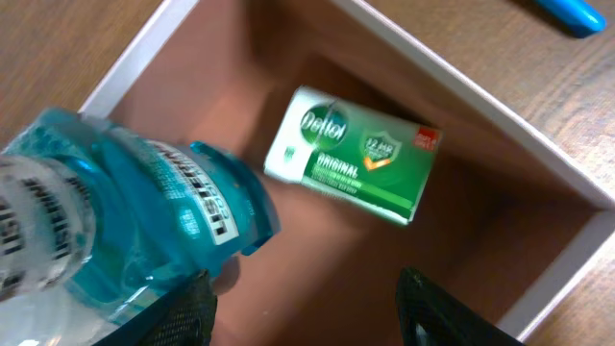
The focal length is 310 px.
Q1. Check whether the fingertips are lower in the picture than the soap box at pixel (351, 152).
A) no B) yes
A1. B

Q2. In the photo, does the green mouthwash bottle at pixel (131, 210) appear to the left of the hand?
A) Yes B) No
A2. A

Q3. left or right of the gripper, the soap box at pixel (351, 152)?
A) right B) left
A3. A

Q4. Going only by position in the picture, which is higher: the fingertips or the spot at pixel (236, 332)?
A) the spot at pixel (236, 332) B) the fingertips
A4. B

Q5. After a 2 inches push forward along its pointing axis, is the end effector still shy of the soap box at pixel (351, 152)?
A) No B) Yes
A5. B

